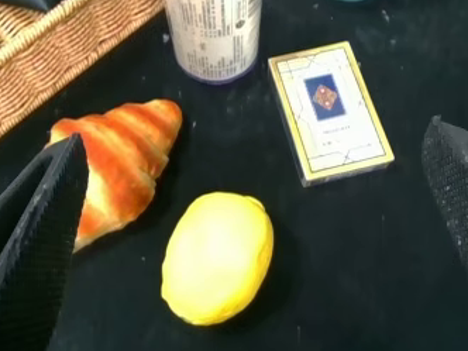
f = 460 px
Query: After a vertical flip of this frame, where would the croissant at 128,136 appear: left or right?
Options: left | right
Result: left
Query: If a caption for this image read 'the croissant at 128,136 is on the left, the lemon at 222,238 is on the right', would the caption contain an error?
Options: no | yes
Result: no
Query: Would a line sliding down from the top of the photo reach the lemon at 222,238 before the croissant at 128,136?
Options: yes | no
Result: no
